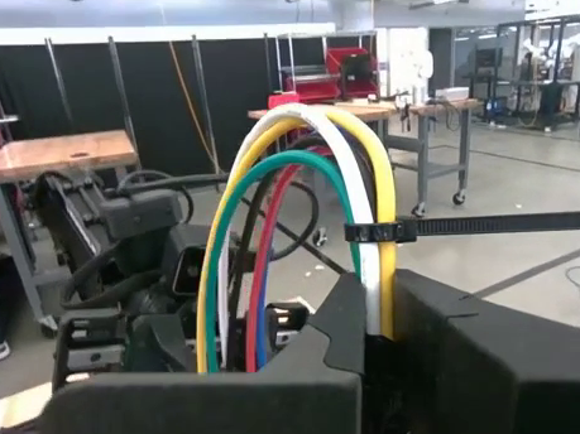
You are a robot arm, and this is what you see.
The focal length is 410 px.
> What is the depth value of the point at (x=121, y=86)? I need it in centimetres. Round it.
I'd say 427 cm.
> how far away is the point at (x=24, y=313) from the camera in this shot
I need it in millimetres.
Maybe 2767 mm.
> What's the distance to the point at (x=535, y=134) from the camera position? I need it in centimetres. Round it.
Maybe 597 cm.
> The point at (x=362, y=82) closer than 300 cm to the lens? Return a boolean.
false
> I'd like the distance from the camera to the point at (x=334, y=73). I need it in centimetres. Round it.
I'd say 496 cm.
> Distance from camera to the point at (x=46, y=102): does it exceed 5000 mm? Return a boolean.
false
